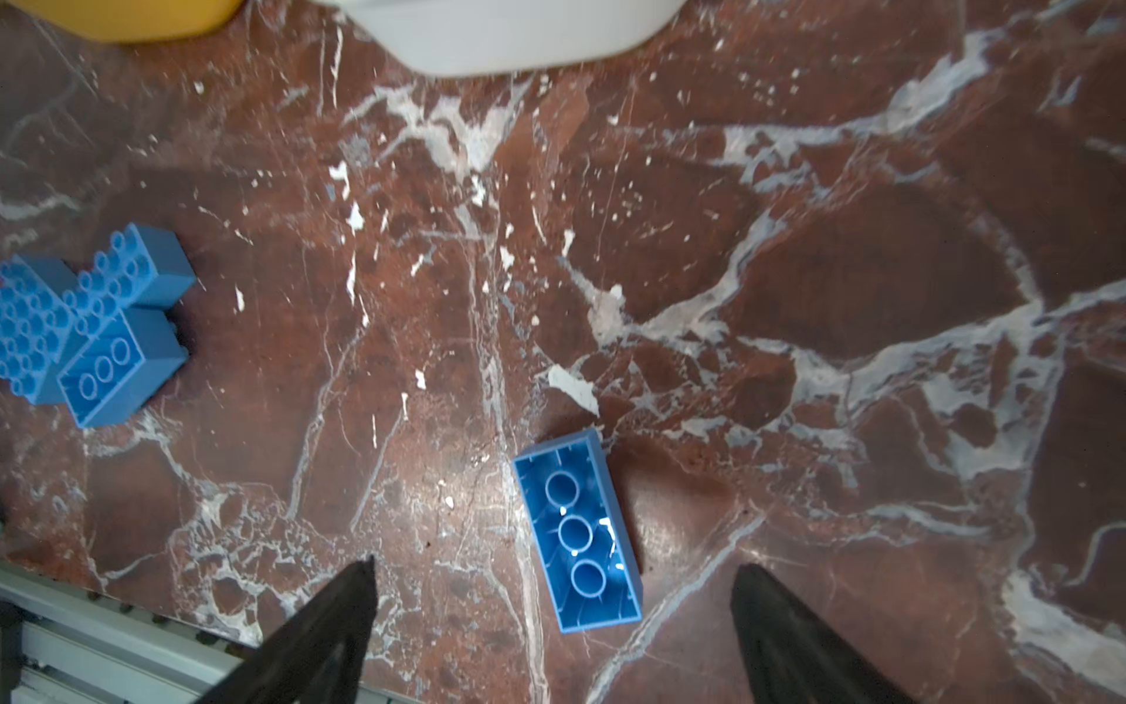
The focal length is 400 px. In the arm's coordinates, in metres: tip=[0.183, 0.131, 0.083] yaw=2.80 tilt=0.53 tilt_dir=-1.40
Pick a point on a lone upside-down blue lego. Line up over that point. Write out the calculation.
Lone upside-down blue lego: at (576, 537)
Where the gripper would land: (586, 496)
Offset right in the picture ≈ -0.003 m
Offset up in the picture ≈ -0.015 m
Picture right, in the arm's axes = (cos(yaw), sin(yaw)) = (cos(2.80), sin(2.80)) = (-0.942, 0.335)
Picture up, in the arm's axes = (-sin(yaw), cos(yaw)) = (-0.335, -0.942)
Move = offset right · picture right + offset up · picture up = -0.003 · (-0.942, 0.335) + (-0.015) · (-0.335, -0.942) = (0.008, 0.013) m
Target = tip + move = (0.183, 0.131) + (0.008, 0.013) = (0.191, 0.144) m
Length of the move = √(0.008² + 0.013²) = 0.015 m
Lined up before moving (within 0.02 m)? 0.015 < 0.02, so yes
